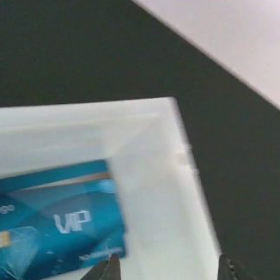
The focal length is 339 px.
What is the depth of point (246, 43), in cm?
31.9
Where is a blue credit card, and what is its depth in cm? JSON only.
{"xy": [46, 226], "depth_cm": 20.3}
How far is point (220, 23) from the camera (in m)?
0.311
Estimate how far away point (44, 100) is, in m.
0.235
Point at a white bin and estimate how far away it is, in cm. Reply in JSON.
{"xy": [62, 115], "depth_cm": 15.2}
